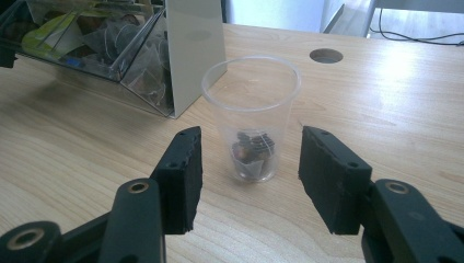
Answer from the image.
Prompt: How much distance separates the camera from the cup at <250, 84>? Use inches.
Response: 8.1

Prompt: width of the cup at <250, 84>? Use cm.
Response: 5.4

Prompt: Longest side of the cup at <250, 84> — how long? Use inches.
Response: 3.3

